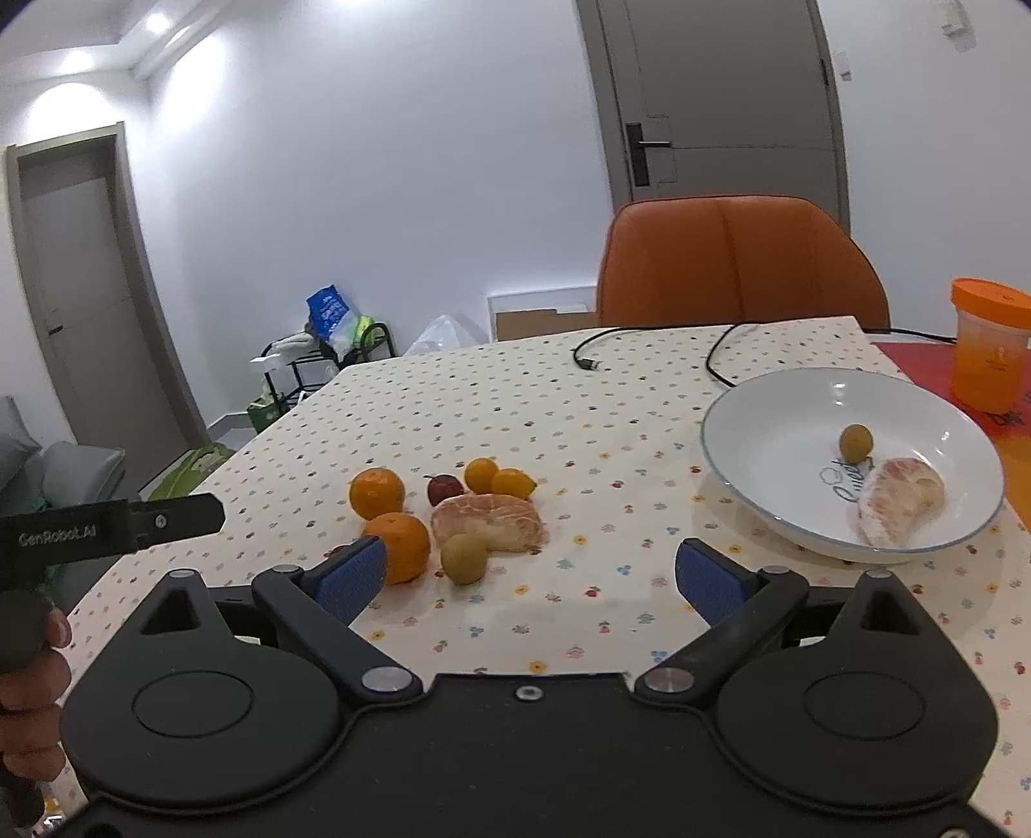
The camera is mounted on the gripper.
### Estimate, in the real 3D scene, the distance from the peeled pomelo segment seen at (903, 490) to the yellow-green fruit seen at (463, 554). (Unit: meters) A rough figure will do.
Roughly 0.25 meters in a straight line.

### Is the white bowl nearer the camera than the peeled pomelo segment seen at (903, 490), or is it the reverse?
The peeled pomelo segment is closer.

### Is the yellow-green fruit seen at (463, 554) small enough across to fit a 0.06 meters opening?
Yes.

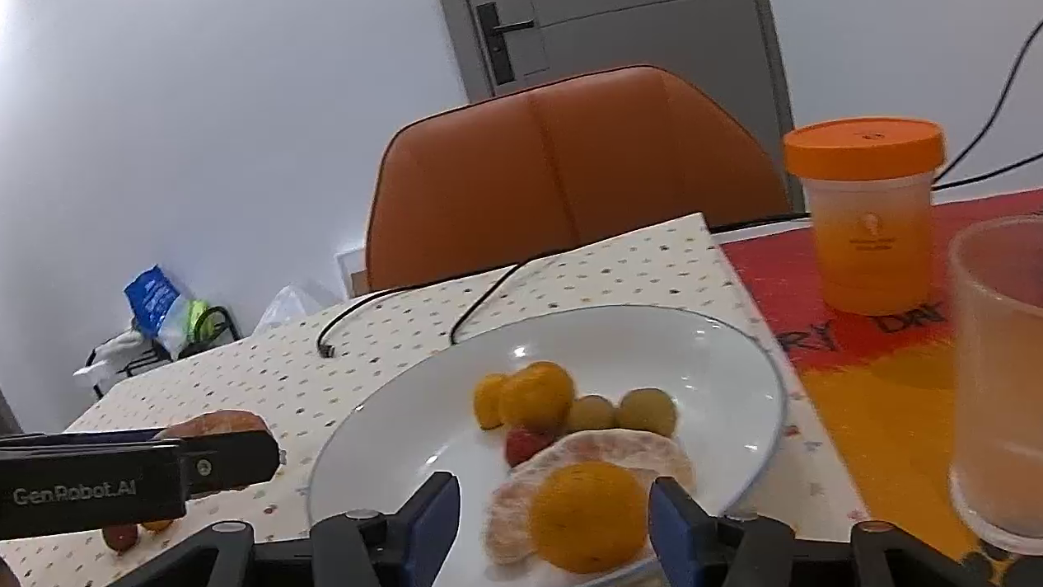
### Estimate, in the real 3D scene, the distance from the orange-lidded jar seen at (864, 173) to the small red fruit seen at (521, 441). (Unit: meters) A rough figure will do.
Roughly 0.23 meters in a straight line.

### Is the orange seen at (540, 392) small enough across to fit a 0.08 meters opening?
Yes.

